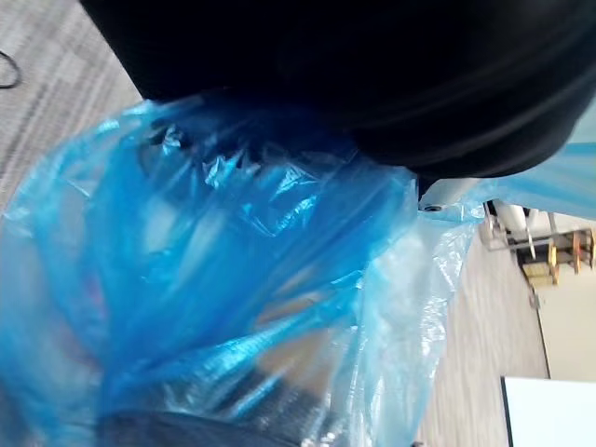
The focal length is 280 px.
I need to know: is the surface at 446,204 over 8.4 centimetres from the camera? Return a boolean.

True

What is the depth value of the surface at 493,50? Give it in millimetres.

55 millimetres.

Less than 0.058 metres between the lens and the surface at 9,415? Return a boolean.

False

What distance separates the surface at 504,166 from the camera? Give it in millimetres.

63 millimetres.

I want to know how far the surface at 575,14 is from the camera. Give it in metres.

0.053 metres.

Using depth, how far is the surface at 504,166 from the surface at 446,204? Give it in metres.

0.068 metres.

